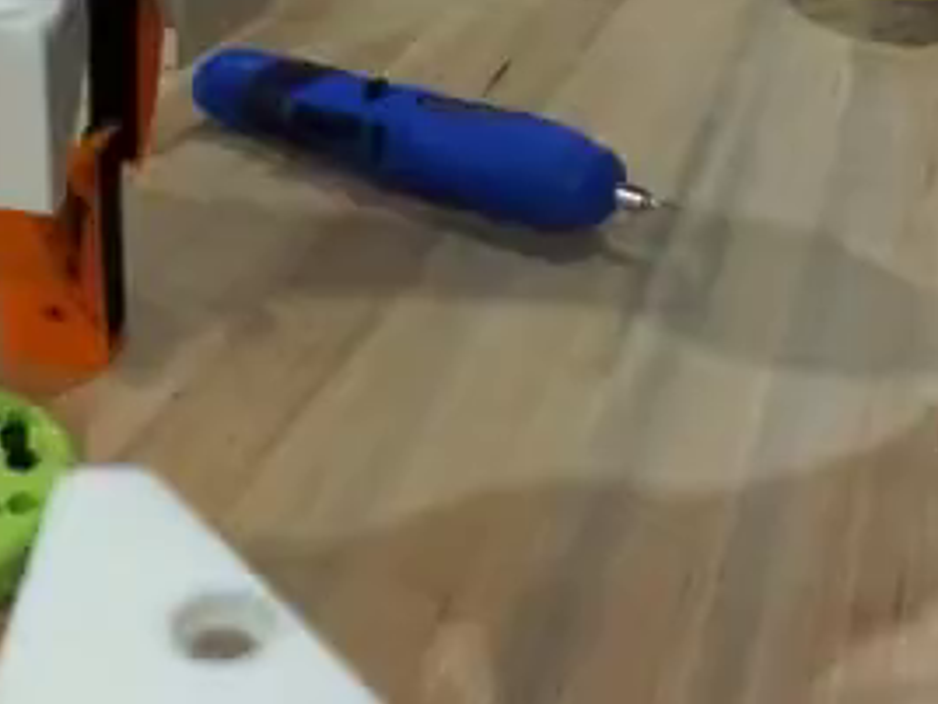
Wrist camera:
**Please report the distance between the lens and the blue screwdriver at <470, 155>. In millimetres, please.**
Roughly 544 millimetres

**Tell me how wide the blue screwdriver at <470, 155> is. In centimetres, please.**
Roughly 4.4 centimetres

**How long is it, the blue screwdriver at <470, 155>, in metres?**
Roughly 0.219 metres

